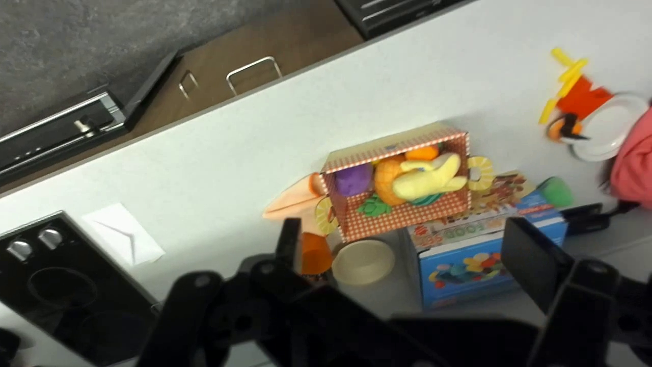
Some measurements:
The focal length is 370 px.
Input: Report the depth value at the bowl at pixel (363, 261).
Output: 95.4 cm.
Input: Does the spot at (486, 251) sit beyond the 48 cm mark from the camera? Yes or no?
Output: Yes.
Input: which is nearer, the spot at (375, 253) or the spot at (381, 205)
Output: The spot at (381, 205).
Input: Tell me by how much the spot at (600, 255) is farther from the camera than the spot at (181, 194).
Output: 11.8 cm.
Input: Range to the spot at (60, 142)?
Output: 96.5 cm.
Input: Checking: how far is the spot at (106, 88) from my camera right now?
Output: 96.7 cm.
